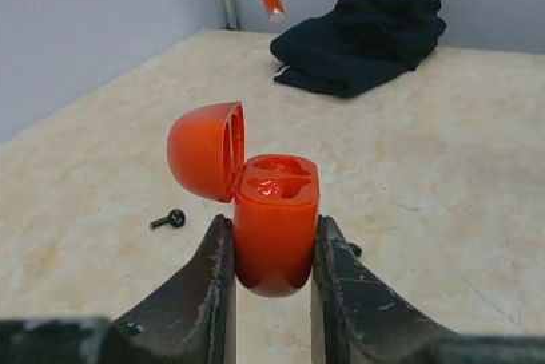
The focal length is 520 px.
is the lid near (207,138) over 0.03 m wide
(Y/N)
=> N.
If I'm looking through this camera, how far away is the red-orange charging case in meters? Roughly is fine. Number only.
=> 0.13
